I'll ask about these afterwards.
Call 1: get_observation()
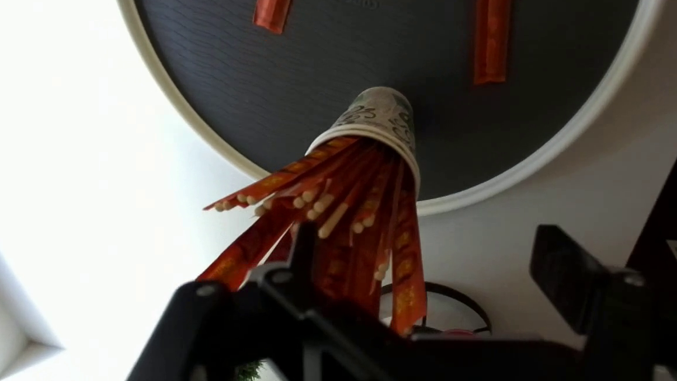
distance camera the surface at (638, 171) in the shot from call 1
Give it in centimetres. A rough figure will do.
Around 40 centimetres
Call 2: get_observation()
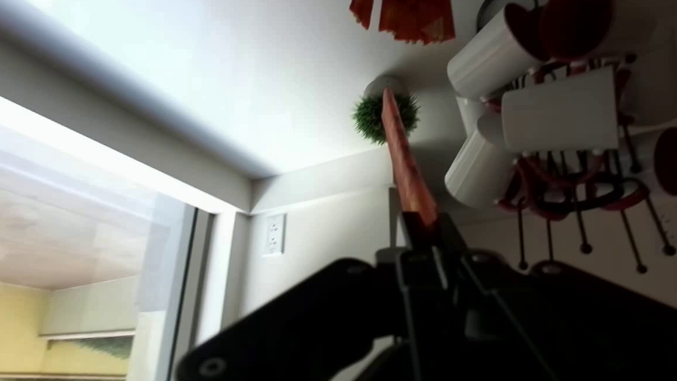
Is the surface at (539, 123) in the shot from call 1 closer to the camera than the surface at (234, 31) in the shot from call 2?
Yes
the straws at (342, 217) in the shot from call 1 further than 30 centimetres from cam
No
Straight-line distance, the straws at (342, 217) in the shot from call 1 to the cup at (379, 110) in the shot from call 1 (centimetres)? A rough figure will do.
Around 15 centimetres
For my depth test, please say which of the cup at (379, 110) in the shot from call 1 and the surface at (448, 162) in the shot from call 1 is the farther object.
The surface at (448, 162) in the shot from call 1
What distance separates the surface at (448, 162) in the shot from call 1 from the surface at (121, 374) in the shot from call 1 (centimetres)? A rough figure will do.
Around 79 centimetres
